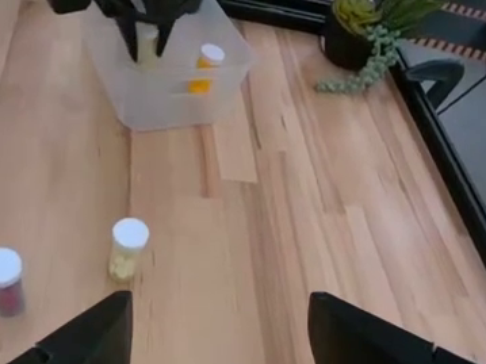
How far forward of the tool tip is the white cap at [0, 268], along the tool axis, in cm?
Roughly 16.1 cm ahead of the tips.

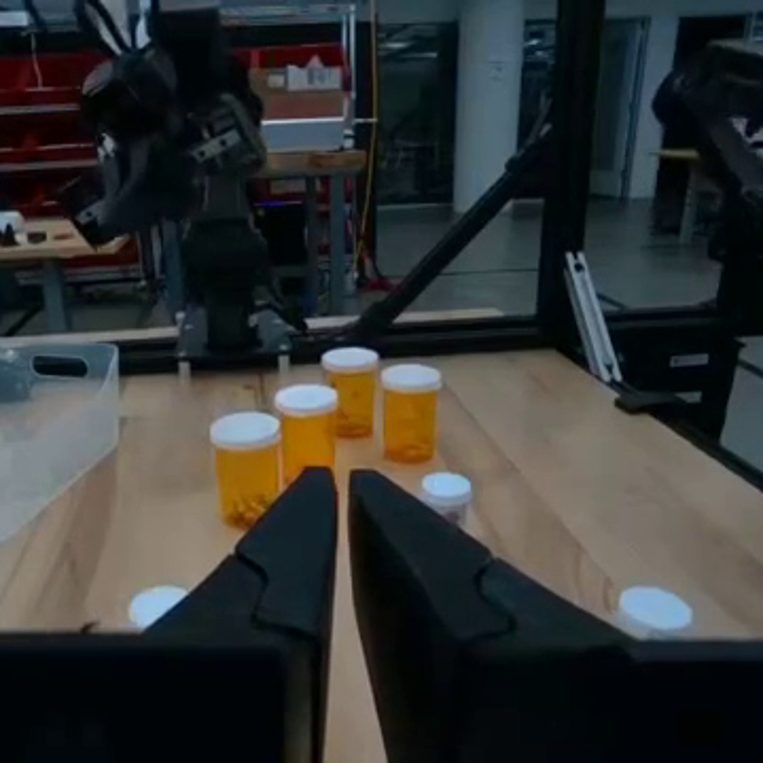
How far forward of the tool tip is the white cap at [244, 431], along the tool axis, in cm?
Roughly 30.8 cm ahead of the tips.

